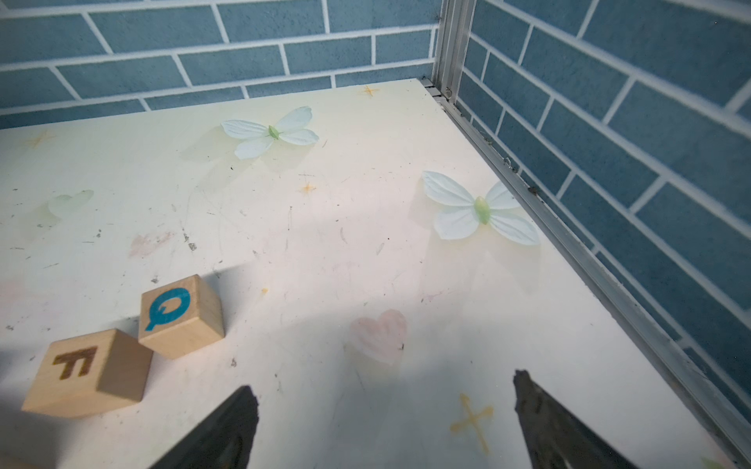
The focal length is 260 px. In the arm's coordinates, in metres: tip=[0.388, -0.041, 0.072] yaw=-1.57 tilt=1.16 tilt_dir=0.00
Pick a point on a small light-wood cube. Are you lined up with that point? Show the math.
Small light-wood cube: pixel (92, 373)
Where the gripper would land, going straight down: (379, 421)
Offset right in the picture ≈ -0.136 m
Offset up in the picture ≈ 0.012 m
Picture right, in the arm's axes = (cos(yaw), sin(yaw)) = (cos(-1.57), sin(-1.57)) = (0.001, -1.000)
Picture up, in the arm's axes = (-sin(yaw), cos(yaw)) = (1.000, 0.001)
Move = offset right * picture right + offset up * picture up = -0.136 * (0.001, -1.000) + 0.012 * (1.000, 0.001) = (0.012, 0.136) m
Target = tip + move = (0.388, -0.041) + (0.012, 0.136) = (0.400, 0.095) m
Length of the move = sqrt(0.012^2 + 0.136^2) = 0.137 m
Lined up (within 0.02 m)? 0.137 >= 0.02, so no
